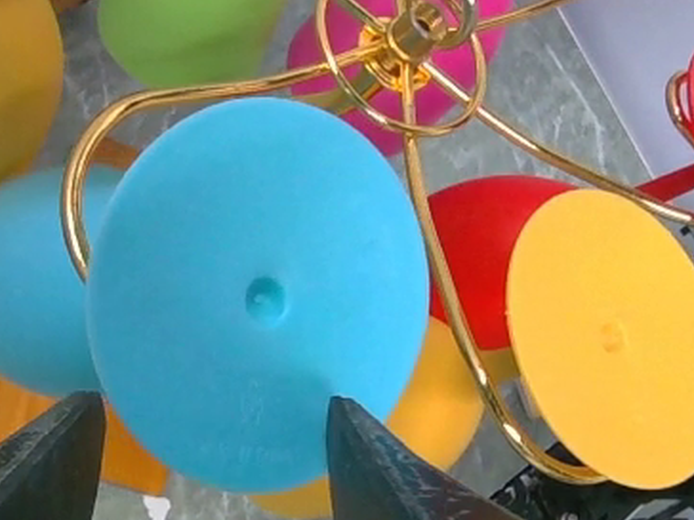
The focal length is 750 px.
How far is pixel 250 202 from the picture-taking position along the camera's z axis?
14.2 cm

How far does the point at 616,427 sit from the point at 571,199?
5.7 centimetres

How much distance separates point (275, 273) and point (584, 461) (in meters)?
0.083

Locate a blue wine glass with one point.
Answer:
[256,294]

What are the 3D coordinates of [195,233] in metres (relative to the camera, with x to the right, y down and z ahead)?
(-0.028, -0.005, 0.136)

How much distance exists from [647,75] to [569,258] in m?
0.703

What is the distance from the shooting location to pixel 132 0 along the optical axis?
0.312 m

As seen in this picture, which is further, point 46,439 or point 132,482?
point 132,482

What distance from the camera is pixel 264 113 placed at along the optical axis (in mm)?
144

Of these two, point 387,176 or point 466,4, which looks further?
point 466,4

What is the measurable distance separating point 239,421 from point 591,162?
681mm

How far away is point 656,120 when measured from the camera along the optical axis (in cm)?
82.6

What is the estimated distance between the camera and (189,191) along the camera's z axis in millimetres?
136

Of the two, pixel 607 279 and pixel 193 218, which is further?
pixel 607 279

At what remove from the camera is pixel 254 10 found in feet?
1.055

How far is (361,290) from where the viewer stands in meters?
0.153

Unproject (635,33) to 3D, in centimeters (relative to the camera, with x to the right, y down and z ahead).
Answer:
(28.7, -22.6, 81.2)

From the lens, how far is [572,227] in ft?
0.635
